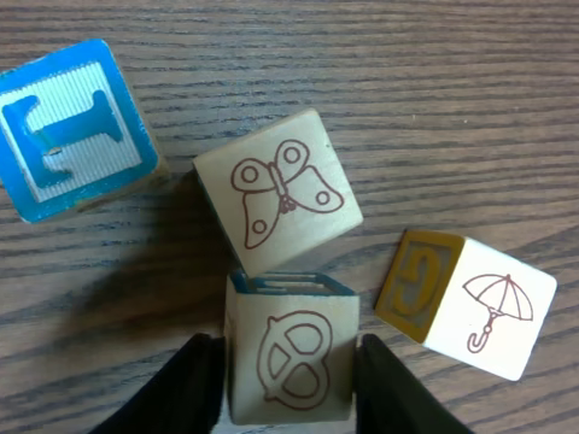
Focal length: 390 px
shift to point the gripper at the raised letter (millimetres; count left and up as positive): (+43, +54)
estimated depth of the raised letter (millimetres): 78
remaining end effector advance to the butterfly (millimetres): 9
